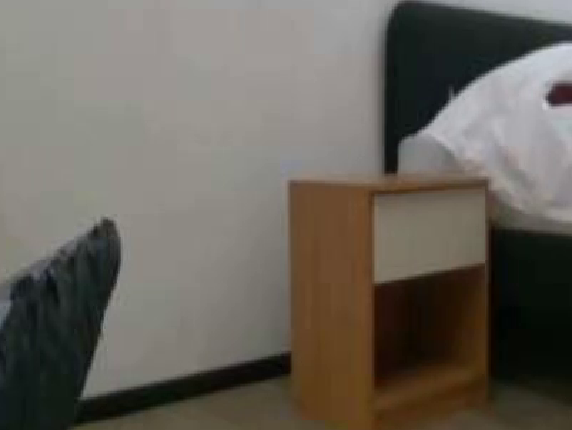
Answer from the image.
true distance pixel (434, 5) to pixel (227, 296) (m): 0.93
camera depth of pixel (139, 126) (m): 1.73
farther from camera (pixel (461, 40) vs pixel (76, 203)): pixel (461, 40)
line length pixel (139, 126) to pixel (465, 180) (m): 0.79
